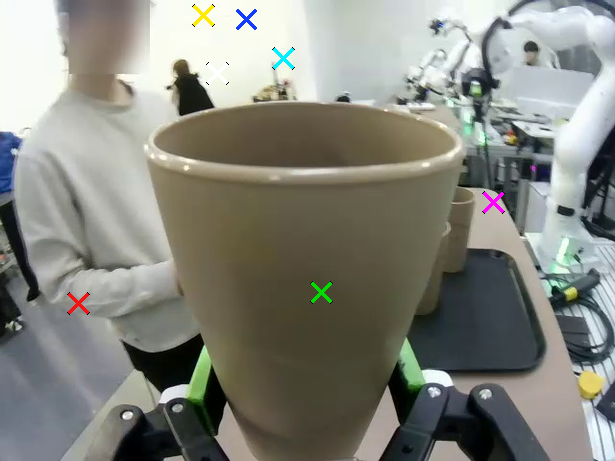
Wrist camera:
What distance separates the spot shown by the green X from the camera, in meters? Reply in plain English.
From where the picture was taken, the spot shown by the green X is about 0.07 m away.
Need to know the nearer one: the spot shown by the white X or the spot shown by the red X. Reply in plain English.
Looking at the spot shown by the white X and the spot shown by the red X, the camera sits closer to the spot shown by the red X.
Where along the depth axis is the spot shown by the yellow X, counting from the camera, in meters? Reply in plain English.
The distance between the lens and the spot shown by the yellow X is 4.03 m.
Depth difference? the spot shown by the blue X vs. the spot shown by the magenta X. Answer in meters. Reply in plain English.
From the viewpoint, the spot shown by the blue X is farther than the spot shown by the magenta X by approximately 3.08 m.
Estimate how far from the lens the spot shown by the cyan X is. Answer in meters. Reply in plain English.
Along the camera's viewing axis, the spot shown by the cyan X is 4.20 m out.
